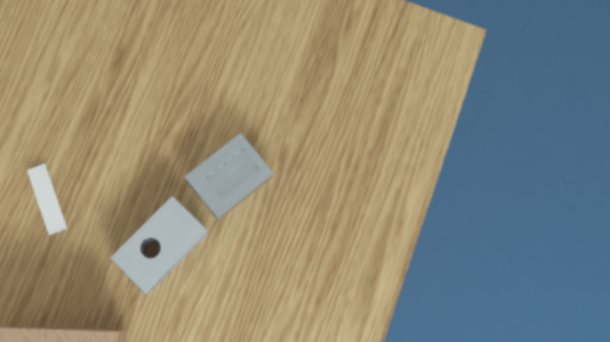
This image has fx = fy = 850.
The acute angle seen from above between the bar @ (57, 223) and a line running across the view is 67°.
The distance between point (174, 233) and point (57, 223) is 13.0 centimeters.
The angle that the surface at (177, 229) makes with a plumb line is 90°.
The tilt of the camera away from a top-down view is 11°.
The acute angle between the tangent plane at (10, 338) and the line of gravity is 90°.
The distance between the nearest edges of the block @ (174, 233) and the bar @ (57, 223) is 6.1 centimeters.
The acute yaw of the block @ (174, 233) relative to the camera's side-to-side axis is 46°.
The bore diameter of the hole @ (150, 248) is 2.1 centimeters.
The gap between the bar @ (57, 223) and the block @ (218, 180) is 13.4 centimeters.
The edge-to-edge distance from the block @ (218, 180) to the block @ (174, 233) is 1.6 centimeters.
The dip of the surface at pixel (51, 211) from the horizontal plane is 1°.
